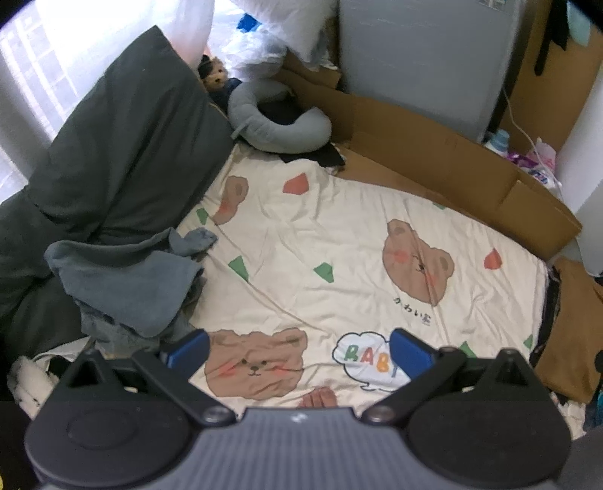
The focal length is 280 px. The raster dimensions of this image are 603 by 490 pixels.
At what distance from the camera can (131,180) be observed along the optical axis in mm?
506

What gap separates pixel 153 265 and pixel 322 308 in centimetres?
37.4

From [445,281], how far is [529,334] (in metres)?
0.256

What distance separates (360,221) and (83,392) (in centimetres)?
65.5

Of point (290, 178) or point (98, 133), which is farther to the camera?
point (290, 178)

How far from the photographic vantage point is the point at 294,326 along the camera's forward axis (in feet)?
1.822

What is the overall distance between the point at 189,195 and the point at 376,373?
567 mm

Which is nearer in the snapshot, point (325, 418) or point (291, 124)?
point (325, 418)

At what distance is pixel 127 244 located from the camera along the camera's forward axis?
543mm

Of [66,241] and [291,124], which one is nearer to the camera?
[66,241]

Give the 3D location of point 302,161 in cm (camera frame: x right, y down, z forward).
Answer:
(-0.7, -27.8, 68.1)

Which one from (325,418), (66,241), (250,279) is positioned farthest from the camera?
(250,279)

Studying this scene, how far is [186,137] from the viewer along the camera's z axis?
55.1 cm

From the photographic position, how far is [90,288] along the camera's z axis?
1.352 feet

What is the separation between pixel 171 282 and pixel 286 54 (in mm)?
631

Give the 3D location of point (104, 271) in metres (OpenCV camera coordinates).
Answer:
(-0.397, 0.002, 0.453)

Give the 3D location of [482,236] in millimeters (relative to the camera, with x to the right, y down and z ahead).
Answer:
(455, -89, 618)

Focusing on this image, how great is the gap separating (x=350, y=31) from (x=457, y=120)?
1.116 ft

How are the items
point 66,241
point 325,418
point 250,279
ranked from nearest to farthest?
1. point 325,418
2. point 66,241
3. point 250,279

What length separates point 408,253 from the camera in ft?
2.011

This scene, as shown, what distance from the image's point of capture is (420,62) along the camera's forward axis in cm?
46.8

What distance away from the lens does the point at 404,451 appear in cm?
4.7

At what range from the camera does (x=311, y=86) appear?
636 mm
